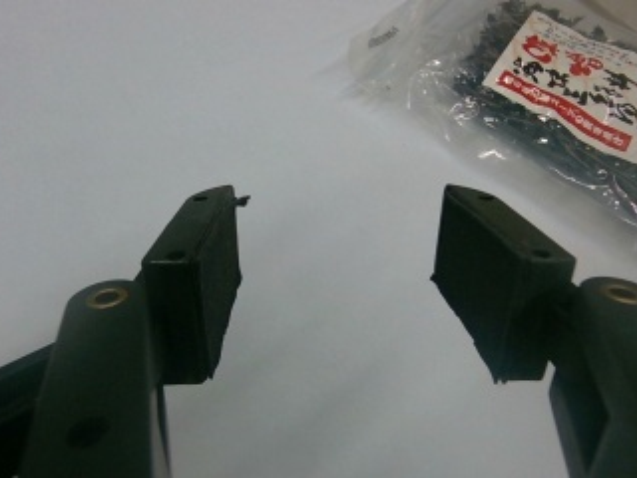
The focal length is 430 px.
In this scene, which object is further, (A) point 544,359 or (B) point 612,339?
(A) point 544,359

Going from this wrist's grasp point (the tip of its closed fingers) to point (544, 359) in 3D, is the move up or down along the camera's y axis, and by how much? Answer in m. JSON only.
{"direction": "down", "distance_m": 0.028}

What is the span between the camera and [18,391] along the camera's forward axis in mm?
67

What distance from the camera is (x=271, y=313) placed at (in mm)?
182

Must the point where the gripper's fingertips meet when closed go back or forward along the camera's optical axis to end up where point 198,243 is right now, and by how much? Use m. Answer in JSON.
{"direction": "back", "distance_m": 0.025}

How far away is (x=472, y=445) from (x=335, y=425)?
0.055 meters

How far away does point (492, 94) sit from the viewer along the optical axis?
24.6cm

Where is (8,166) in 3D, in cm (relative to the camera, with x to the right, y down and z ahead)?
(-14.3, -3.4, 19.7)

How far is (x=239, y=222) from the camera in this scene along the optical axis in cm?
20.2

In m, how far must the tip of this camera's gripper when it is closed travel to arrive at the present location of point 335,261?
0.093

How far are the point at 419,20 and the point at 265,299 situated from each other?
8.73 inches

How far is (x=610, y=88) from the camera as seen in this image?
256 mm

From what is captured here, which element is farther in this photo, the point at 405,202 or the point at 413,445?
the point at 405,202

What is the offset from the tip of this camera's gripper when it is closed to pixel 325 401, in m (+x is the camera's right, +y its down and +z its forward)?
(-0.001, 0.068, 0.061)

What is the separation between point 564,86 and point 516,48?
0.124 feet

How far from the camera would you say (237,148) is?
223mm

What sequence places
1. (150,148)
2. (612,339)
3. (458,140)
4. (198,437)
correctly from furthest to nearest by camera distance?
(458,140)
(150,148)
(198,437)
(612,339)

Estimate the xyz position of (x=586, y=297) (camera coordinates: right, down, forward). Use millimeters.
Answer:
(46, 10, 74)

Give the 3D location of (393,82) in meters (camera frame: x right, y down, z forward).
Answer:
(0.044, -0.092, 0.254)

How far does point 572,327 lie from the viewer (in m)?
0.074

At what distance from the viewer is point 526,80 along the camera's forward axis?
254 millimetres

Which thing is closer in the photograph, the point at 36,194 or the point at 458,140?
the point at 36,194

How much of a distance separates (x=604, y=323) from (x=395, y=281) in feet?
0.432

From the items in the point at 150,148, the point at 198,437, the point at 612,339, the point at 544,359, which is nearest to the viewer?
the point at 612,339

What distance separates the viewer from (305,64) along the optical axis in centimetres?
26.2

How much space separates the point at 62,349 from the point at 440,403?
0.150 meters

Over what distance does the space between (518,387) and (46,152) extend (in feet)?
0.787
